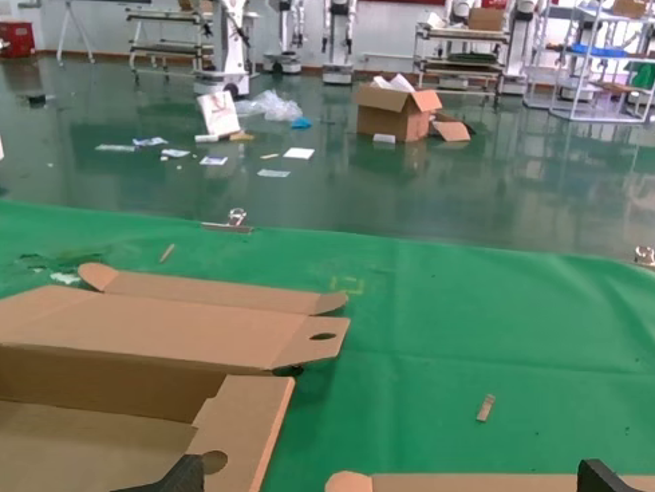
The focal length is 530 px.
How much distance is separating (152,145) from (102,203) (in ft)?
3.31

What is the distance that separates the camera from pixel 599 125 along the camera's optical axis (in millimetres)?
4667

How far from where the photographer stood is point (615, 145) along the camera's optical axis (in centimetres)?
417.8

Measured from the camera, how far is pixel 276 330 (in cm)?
49.9

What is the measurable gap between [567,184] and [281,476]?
352.8cm

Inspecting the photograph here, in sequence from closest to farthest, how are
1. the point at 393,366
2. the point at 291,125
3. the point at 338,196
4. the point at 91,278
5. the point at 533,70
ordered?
1. the point at 393,366
2. the point at 91,278
3. the point at 338,196
4. the point at 291,125
5. the point at 533,70

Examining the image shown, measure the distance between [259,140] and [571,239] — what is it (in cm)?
236.6

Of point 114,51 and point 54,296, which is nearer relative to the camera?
point 54,296

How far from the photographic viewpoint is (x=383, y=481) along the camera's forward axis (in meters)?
0.37

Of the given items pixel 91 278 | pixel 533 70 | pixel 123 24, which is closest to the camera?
pixel 91 278

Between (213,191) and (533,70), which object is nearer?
(213,191)

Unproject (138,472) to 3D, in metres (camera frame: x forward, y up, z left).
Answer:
(0.367, -0.156, 0.130)

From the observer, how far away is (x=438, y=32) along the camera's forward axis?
5.16 m

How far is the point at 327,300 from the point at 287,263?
0.360 feet

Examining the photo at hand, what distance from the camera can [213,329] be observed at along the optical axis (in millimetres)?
486

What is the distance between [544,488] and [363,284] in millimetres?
313

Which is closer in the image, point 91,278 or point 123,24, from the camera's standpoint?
point 91,278

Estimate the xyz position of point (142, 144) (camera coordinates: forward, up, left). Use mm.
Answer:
(3774, 718, 1300)

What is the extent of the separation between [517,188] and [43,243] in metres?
3.14

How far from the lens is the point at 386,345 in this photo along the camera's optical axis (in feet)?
1.69

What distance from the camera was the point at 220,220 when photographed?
279.0 cm

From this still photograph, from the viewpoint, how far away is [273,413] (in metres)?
0.36

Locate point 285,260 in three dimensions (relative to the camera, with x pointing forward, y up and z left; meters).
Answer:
(0.679, -0.019, 0.053)
